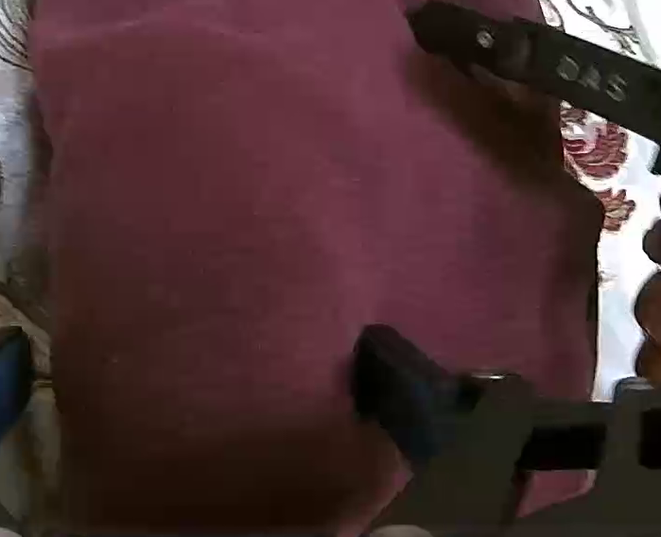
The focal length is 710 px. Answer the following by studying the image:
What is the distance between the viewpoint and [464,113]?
0.219 meters

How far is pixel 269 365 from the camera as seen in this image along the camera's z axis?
13.6 centimetres

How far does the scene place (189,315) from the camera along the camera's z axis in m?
0.136

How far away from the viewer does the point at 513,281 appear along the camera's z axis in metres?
0.204

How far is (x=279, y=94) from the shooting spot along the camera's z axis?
16.5 cm

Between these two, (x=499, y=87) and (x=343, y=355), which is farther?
(x=499, y=87)

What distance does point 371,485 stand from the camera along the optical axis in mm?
142

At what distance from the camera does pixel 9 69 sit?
19.8 cm

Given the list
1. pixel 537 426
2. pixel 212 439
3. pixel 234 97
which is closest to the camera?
pixel 537 426

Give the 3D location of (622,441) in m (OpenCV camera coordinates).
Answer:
(0.038, 0.023, 0.085)

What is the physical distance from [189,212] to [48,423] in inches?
2.59

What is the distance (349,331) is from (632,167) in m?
0.278

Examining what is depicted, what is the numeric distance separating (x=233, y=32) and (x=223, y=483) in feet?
0.353

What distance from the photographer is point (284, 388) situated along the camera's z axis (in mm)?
136

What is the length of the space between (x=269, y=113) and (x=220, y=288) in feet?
0.151

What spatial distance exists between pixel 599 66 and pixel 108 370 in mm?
159

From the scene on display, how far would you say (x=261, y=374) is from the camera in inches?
5.32

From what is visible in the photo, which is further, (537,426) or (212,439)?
(212,439)

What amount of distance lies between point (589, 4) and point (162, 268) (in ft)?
1.300

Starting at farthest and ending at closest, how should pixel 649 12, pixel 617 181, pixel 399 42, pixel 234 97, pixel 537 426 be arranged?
pixel 649 12 > pixel 617 181 > pixel 399 42 > pixel 234 97 > pixel 537 426

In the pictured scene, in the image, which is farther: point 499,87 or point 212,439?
point 499,87

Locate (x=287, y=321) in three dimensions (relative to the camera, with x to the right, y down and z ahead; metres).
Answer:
(-0.008, 0.011, 0.140)

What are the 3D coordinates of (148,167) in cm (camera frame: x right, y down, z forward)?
(-3.8, -2.1, 14.5)
